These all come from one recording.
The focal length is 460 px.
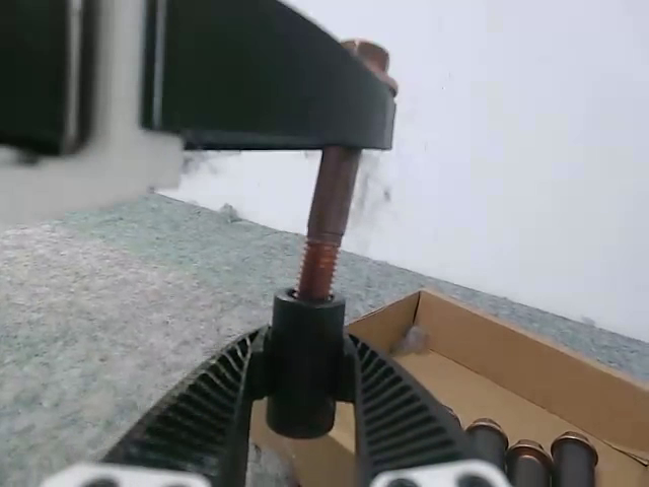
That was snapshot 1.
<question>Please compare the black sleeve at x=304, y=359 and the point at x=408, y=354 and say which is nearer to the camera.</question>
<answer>The black sleeve at x=304, y=359.</answer>
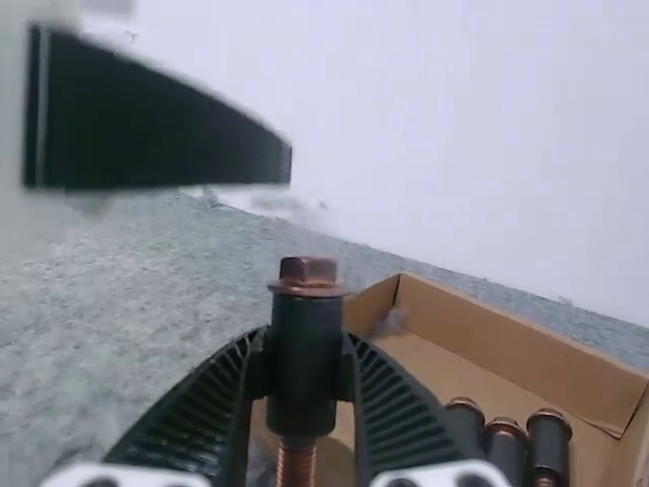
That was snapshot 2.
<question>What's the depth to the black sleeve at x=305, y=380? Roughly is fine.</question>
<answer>Roughly 0.11 m.</answer>
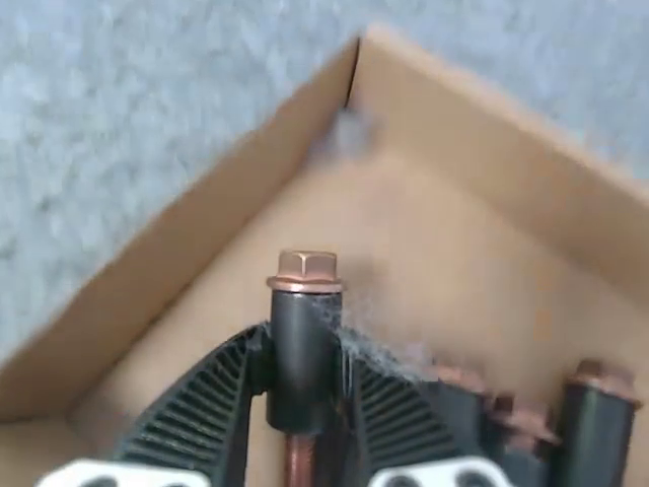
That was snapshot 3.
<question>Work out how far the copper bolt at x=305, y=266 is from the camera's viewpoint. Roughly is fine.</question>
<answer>Around 0.12 m.</answer>
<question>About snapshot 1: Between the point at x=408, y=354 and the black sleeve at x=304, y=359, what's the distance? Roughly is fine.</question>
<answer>It comes to 0.23 m.</answer>
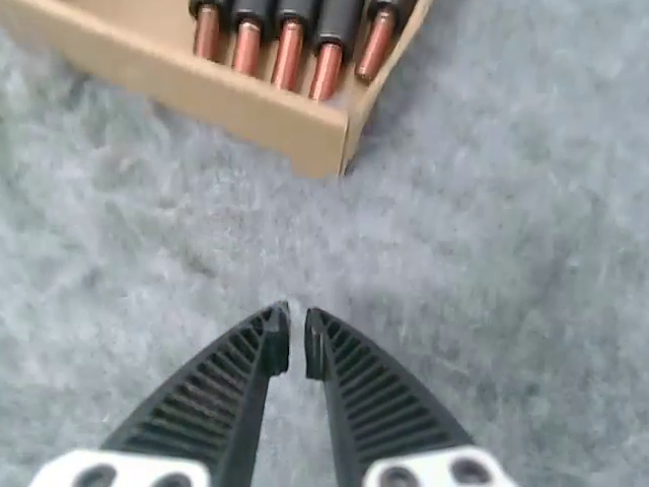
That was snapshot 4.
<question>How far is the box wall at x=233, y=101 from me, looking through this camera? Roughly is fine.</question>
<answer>Estimated at 0.18 m.</answer>
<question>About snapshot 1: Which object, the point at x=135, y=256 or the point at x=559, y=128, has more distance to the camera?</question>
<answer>The farther one is the point at x=135, y=256.</answer>
